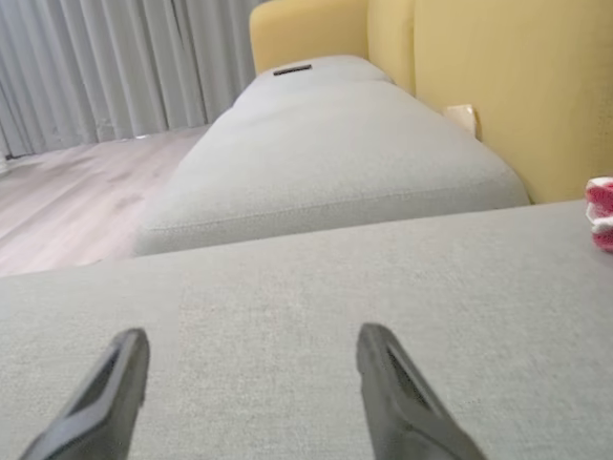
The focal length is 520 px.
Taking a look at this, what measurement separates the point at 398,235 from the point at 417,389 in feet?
1.211

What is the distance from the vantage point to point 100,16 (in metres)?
3.685

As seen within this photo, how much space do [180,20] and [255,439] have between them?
3.908 metres

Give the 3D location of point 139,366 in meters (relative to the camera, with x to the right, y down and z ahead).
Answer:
(-0.032, 0.026, 0.094)

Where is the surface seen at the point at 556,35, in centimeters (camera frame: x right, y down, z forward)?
(29.4, -22.7, 67.8)

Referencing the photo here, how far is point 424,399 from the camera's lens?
3.42 inches

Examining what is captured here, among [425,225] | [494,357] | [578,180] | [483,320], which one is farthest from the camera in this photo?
[578,180]

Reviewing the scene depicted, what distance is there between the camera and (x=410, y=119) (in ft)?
3.270

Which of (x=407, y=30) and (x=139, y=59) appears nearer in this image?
(x=407, y=30)

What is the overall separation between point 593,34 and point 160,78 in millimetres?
3621

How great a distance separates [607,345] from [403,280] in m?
0.124

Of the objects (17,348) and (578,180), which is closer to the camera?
(17,348)

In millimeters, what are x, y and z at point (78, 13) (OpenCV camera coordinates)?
(-1605, -1522, 3680)

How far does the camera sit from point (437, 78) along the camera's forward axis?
1.355 metres

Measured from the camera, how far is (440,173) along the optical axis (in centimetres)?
72.6

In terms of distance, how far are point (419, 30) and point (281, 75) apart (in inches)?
28.35

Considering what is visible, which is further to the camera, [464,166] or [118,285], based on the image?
[464,166]

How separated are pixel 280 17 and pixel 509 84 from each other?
2278 mm

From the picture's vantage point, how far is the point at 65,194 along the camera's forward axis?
249.9 cm

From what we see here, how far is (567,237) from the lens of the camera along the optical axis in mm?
405

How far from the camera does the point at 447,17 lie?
122.7 cm

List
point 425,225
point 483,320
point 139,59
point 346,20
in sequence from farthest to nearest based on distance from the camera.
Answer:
point 139,59
point 346,20
point 425,225
point 483,320

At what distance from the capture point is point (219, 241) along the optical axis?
707 millimetres
